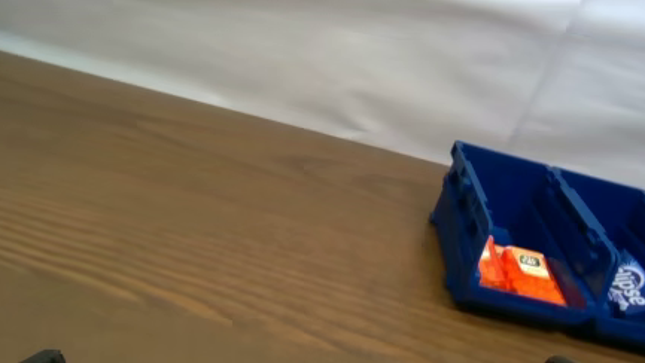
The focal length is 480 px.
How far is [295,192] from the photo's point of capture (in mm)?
478

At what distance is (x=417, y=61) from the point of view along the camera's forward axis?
1.818ft

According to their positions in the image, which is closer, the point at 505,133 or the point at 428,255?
the point at 428,255

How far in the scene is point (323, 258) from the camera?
400mm

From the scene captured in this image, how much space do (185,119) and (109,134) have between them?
0.309 feet

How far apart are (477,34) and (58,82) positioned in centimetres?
48.0

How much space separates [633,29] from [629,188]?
0.569 feet

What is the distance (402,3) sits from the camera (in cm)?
52.7

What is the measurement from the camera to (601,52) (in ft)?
1.763

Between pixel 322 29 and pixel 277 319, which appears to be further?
pixel 322 29

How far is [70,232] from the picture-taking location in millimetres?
348

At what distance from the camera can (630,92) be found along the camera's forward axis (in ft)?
1.822

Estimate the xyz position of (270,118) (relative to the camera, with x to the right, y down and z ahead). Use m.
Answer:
(-0.066, -0.079, 0.607)

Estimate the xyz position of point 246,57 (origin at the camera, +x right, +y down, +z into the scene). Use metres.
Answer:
(-0.090, -0.145, 0.570)

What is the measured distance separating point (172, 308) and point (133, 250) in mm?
65

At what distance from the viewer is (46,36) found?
57.7 centimetres

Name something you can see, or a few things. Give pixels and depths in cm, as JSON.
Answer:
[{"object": "tray", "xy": [528, 206], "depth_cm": 48.3}, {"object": "orange candies", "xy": [523, 271], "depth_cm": 39.4}]

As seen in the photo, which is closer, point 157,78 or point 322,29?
point 322,29
